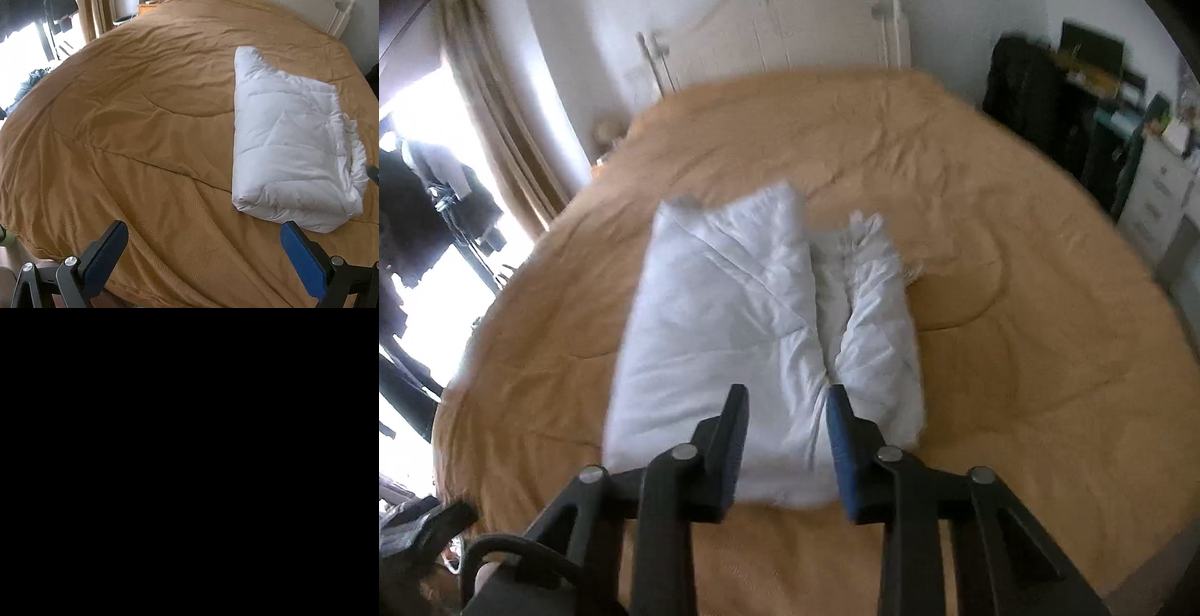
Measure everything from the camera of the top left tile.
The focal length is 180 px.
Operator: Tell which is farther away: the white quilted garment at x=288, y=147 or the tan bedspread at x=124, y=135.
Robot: tan bedspread
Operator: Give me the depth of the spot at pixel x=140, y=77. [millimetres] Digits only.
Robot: 455
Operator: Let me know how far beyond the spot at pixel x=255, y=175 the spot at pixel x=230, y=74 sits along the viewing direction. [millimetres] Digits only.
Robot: 223
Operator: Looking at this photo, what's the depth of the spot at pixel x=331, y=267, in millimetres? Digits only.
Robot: 53
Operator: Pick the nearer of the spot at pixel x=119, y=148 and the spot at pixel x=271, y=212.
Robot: spot at pixel x=271, y=212
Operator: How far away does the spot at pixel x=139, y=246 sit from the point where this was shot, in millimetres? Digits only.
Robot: 238
